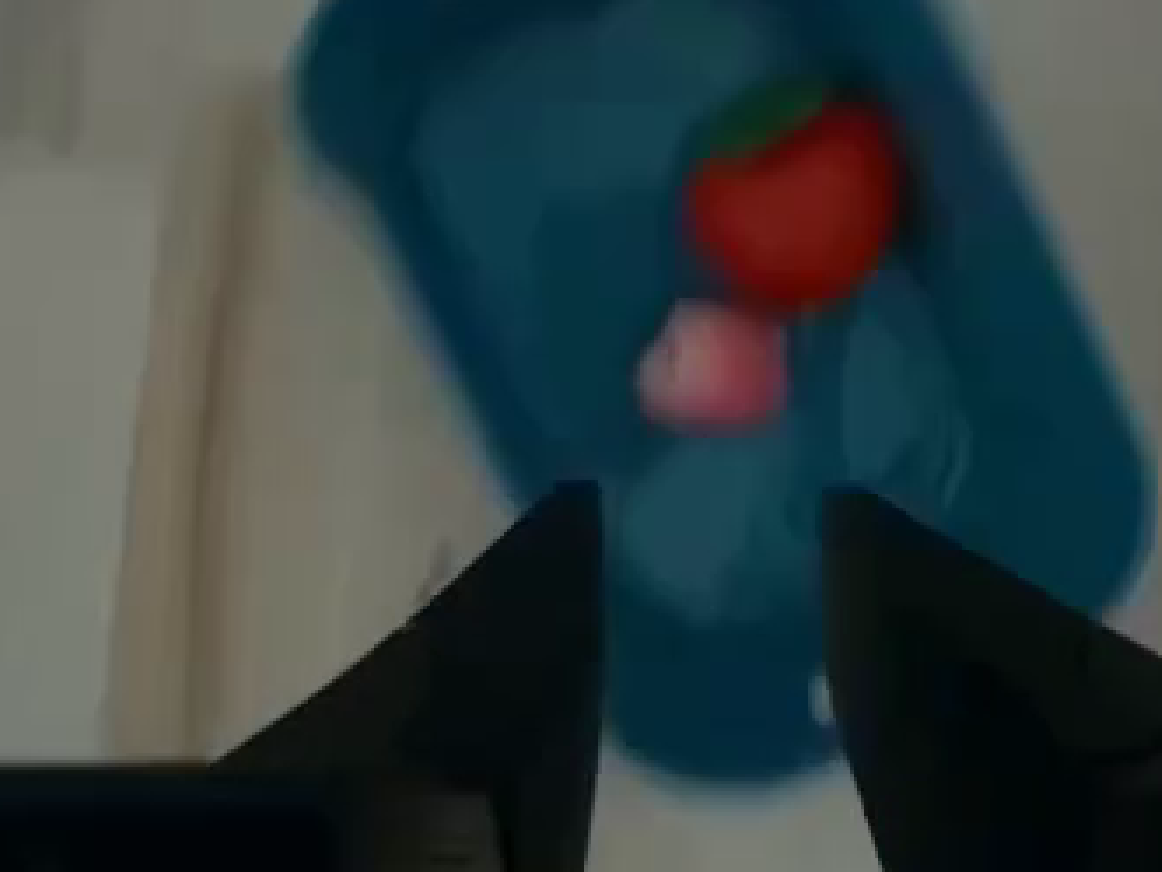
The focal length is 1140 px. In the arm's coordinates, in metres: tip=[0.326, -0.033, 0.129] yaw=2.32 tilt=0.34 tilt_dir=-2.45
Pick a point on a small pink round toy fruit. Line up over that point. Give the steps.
Small pink round toy fruit: pixel (712, 372)
Where the gripper would land: (643, 436)
Error right in the picture ≈ 0.012 m
Error up in the picture ≈ 0.015 m
Picture right, in the arm's axes = (cos(yaw), sin(yaw)) = (cos(2.32), sin(2.32)) = (-0.681, 0.732)
Picture up, in the arm's axes = (-sin(yaw), cos(yaw)) = (-0.732, -0.681)
Move = error right × picture right + error up × picture up = 0.012 × (-0.681, 0.732) + 0.015 × (-0.732, -0.681) = (-0.019, -0.001) m
New position = tip + move = (0.326, -0.033) + (-0.019, -0.001) = (0.307, -0.034) m
Length of the move = √((-0.019)² + (-0.001)²) = 0.019 m
Lined up before moving (within 0.02 m)? 0.019 < 0.02, so yes
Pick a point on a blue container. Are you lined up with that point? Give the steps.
Blue container: pixel (516, 82)
Where the gripper would land: (643, 436)
Error right in the picture ≈ -0.027 m
Error up in the picture ≈ 0.075 m
Picture right, in the arm's axes = (cos(yaw), sin(yaw)) = (cos(2.32), sin(2.32)) = (-0.681, 0.732)
Picture up, in the arm's axes = (-sin(yaw), cos(yaw)) = (-0.732, -0.681)
Move = error right × picture right + error up × picture up = -0.027 × (-0.681, 0.732) + 0.075 × (-0.732, -0.681) = (-0.037, -0.071) m
New position = tip + move = (0.326, -0.033) + (-0.037, -0.071) = (0.289, -0.104) m
Length of the move = √((-0.037)² + (-0.071)²) = 0.080 m
Lined up (within 0.02 m)? 0.080 ≥ 0.02, so no
